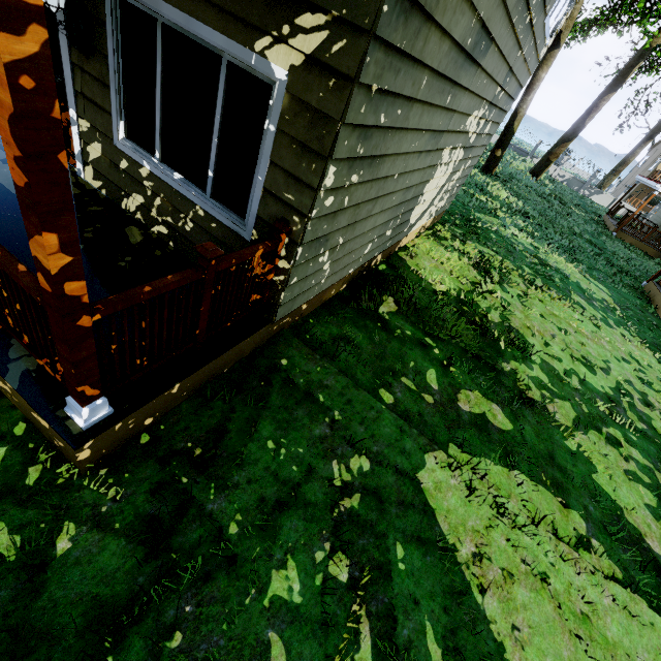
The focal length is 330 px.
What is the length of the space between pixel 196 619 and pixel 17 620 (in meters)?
0.95

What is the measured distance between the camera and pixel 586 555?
11.2 feet

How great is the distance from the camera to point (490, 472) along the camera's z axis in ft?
12.2

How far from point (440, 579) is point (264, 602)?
4.74 feet

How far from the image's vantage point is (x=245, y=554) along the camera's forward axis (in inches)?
93.4

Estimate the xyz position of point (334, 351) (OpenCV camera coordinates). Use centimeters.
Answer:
(5, 27, 419)

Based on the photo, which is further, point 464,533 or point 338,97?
point 464,533

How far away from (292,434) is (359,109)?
9.05 feet

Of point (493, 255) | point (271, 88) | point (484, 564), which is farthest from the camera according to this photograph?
point (493, 255)

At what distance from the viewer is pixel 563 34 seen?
50.9ft

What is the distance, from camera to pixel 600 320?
340 inches

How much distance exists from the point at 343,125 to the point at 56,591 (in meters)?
3.48

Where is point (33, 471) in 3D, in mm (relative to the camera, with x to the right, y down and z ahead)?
(-2048, 972, 2279)

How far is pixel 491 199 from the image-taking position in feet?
45.9

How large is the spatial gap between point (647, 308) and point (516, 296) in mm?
7269

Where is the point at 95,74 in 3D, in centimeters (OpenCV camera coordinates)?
(-235, -256, 330)

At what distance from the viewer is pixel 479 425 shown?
4.20 meters

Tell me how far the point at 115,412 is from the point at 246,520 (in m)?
1.25

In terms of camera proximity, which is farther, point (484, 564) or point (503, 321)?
point (503, 321)

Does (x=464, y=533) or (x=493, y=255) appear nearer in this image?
(x=464, y=533)

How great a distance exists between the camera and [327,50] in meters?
2.16

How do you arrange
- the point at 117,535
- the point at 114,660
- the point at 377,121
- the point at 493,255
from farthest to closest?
1. the point at 493,255
2. the point at 377,121
3. the point at 117,535
4. the point at 114,660

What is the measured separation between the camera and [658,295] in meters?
11.9
